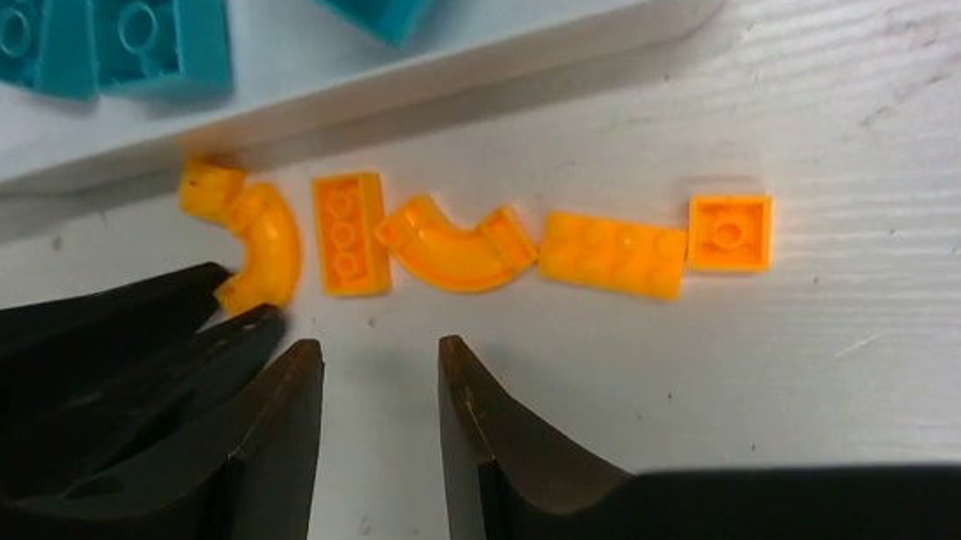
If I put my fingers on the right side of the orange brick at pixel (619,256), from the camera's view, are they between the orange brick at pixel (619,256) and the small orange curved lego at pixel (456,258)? no
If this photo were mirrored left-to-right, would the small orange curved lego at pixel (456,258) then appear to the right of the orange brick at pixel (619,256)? yes
